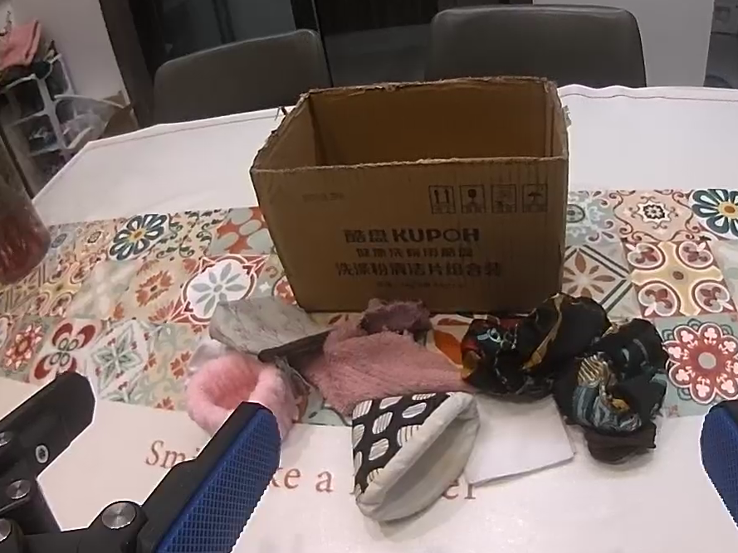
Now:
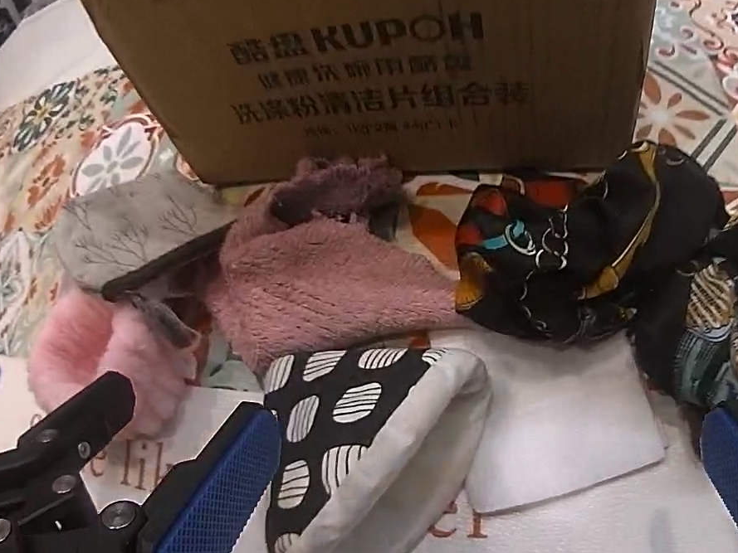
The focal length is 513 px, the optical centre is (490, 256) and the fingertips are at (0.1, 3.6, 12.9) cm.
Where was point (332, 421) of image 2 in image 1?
[401, 420]
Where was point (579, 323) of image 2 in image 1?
[523, 382]
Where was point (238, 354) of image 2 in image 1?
[331, 404]
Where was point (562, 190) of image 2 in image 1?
[518, 321]
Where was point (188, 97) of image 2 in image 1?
[308, 254]
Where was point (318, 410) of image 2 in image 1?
[392, 417]
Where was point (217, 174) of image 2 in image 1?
[312, 303]
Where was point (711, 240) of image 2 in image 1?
[595, 342]
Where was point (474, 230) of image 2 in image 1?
[471, 341]
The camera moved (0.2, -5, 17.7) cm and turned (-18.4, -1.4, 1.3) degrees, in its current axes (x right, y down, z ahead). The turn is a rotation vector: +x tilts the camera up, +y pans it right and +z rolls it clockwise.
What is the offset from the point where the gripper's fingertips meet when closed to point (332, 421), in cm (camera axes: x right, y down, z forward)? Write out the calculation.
In image 1: (401, 420)
Lens distortion: noticeable, but triangulation still works here
With the camera's turn undone = (401, 420) rotated by (18.4, 1.4, -1.3) degrees = (420, 251)
Disparity in y = 251 − 421 = -170 px
Pixels from centre = 251 − 256 = -5 px
Depth = (focal length × move down − pixels from centre × move ahead) ÷ disparity = (513 × (-5) − (-5) × 17.7) ÷ (-170) = (-2565 − (-88.5)) ÷ (-170) = -2476.5 ÷ (-170) = 14.6 cm
Right of the camera ≈ -4.8 cm
Down from the camera ≈ 5.0 cm
From the fingertips = (right, down, depth) − fingertips = (-4.8, 5.0, 14.6) − (0.1, 3.6, 12.9) = (-4.9, 1.4, 1.7) cm
Between the fingers? maybe
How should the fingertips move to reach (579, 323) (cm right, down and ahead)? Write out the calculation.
In image 1: (523, 382)
Lens distortion: small
With the camera's turn undone = (523, 382) rotated by (18.4, 1.4, -1.3) degrees = (536, 214)
Disparity in y = 214 − 323 = -109 px
Pixels from centre = 214 − 256 = -42 px
Depth = (focal length × move down − pixels from centre × move ahead) ÷ disparity = (513 × (-5) − (-42) × 17.7) ÷ (-109) = (-2565 − (-743.4)) ÷ (-109) = -1821.6 ÷ (-109) = 16.7 cm
Right of the camera = (x − centre x) × depth ÷ focal length = (579 − 490) × 16.7 ÷ 513 = 2.9 cm
Down from the camera = (y − centre y) × depth ÷ focal length = (323 − 256) × 16.7 ÷ 513 = 2.2 cm
From the fingertips = (right, down, depth) − fingertips = (2.9, 2.2, 16.7) − (0.1, 3.6, 12.9) = (2.8, -1.4, 3.8) cm
Between the fingers? no
